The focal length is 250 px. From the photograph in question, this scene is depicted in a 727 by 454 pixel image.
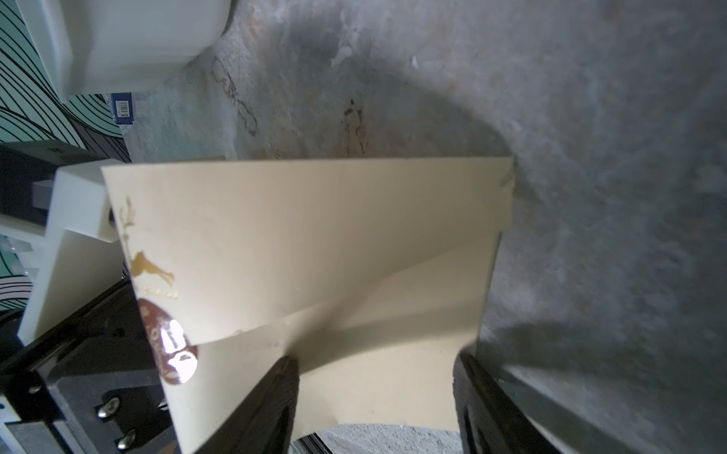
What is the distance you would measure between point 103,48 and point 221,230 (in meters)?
0.108

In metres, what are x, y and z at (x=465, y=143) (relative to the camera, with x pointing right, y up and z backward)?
(0.026, 0.021, -0.070)

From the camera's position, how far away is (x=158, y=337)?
76mm

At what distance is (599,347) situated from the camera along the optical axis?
6.6 cm

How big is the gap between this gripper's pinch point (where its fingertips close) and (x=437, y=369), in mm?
25

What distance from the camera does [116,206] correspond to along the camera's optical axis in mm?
65

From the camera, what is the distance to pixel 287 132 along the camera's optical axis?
0.386 feet

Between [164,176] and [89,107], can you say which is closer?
[164,176]

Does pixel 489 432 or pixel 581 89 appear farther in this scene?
pixel 489 432

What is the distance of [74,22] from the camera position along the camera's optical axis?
9.0 cm

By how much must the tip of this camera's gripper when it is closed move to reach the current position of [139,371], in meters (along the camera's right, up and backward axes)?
(-0.110, -0.014, -0.024)

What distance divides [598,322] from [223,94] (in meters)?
0.183

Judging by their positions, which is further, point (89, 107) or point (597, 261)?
point (89, 107)

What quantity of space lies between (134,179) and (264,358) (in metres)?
0.063

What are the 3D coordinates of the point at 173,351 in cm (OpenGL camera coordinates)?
(-6.1, -3.7, -7.9)

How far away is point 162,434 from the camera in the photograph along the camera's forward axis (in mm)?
132

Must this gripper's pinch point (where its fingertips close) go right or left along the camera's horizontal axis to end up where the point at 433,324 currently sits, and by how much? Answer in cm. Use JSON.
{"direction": "right", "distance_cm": 2.2}

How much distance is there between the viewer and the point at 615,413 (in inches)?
2.70

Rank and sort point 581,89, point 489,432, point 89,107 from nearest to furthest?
point 581,89 < point 489,432 < point 89,107

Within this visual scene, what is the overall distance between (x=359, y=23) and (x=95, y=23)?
0.329 feet

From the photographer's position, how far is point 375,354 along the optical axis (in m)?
0.100

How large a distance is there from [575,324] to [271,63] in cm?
13.8

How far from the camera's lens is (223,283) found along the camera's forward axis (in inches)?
2.70

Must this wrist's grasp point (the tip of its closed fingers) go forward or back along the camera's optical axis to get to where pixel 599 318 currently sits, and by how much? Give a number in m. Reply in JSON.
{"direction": "back", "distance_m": 0.032}

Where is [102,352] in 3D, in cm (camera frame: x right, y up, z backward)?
(-12.6, -5.6, -11.9)

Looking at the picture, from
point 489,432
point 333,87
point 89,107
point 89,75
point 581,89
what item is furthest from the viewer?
point 89,107

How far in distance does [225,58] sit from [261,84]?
0.031 meters
